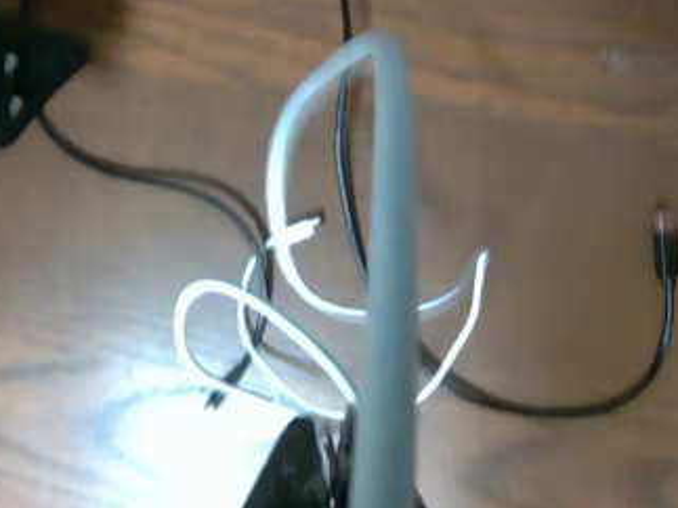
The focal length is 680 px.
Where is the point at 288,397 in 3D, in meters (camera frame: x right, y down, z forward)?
(-0.031, 0.087, 0.417)

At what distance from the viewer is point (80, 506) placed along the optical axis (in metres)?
0.430

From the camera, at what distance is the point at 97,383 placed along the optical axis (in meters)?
0.422

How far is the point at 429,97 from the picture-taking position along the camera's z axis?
0.398 metres

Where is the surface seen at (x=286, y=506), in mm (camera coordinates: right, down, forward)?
(-5, 26, 70)

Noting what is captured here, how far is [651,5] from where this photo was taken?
389mm

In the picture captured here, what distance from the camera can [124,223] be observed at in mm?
413

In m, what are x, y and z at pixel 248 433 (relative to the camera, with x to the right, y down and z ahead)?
(-0.056, 0.110, 0.420)

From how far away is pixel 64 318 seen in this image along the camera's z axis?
419 millimetres

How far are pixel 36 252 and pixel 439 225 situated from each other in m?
0.248

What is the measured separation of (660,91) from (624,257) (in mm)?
97

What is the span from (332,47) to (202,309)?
0.176m

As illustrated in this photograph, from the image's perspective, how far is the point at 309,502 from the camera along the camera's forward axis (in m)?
0.071

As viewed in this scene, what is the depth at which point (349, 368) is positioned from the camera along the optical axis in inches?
16.29

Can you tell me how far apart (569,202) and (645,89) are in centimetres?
7.7

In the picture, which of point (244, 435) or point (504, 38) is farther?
point (244, 435)

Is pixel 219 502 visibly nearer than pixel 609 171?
No

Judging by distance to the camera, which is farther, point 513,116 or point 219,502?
point 219,502

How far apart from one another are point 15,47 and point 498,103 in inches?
10.21

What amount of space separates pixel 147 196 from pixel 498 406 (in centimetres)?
24.6

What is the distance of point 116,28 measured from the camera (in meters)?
0.403
